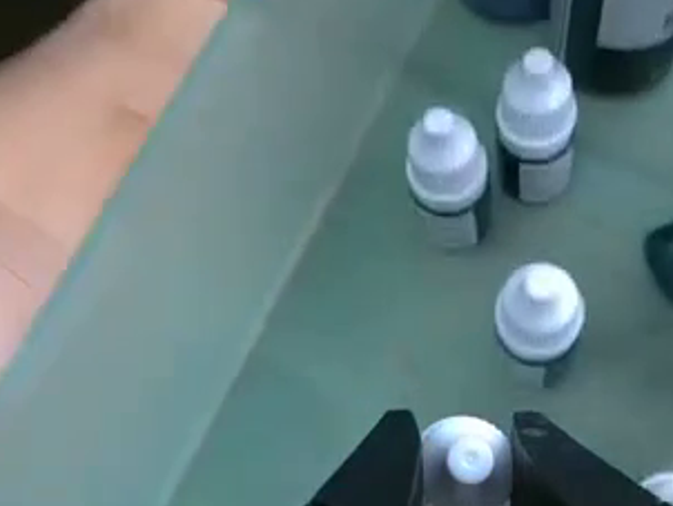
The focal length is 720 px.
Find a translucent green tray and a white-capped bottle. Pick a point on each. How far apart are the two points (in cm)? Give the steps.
Translucent green tray: at (261, 315), depth ≈ 19.2 cm
White-capped bottle: at (444, 146), depth ≈ 14.8 cm
Difference in the image plane ≈ 5.7 cm
Depth difference = 19.2 - 14.8 = 4.4 cm
Straight-line distance = √(difference in the image plane² + depth difference²) = √(5.7² + 4.4²) = 7.2 cm
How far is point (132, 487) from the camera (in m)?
0.17
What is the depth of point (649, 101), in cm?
19.1
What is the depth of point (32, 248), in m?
0.21
